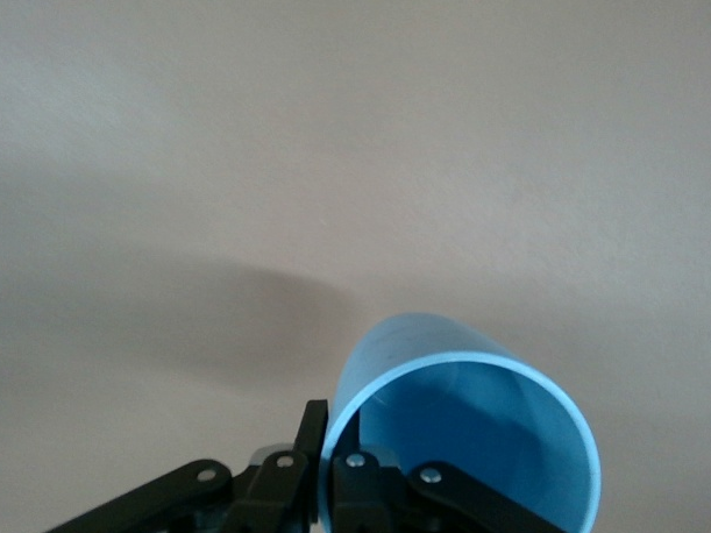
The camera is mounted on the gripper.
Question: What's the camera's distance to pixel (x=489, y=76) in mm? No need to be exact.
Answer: About 284 mm.

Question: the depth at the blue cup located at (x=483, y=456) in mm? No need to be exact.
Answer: About 178 mm.

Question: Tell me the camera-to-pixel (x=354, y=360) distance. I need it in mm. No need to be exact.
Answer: About 186 mm.

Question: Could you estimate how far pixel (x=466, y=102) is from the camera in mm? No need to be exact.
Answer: About 285 mm.

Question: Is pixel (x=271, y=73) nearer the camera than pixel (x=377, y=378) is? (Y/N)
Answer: N.

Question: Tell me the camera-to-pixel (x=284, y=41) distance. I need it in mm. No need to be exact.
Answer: About 271 mm.

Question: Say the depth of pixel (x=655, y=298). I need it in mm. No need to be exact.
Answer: About 310 mm.

